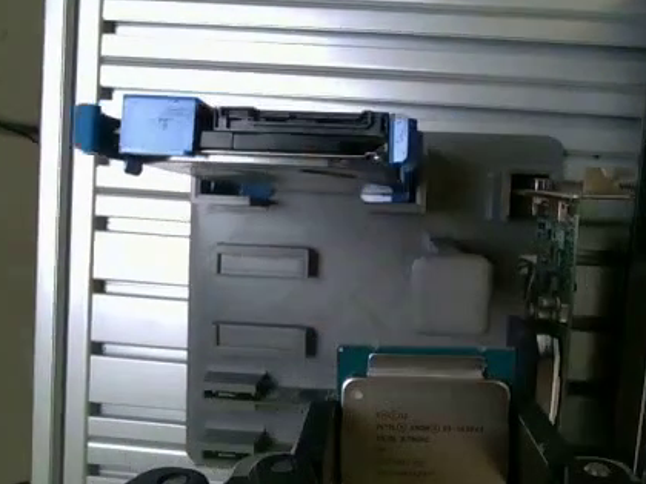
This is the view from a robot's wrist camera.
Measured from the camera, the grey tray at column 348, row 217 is 0.351 m away.
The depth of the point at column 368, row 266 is 0.350 m.
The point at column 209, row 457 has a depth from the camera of 0.347 m.
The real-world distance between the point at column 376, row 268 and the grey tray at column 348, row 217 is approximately 0.033 m.
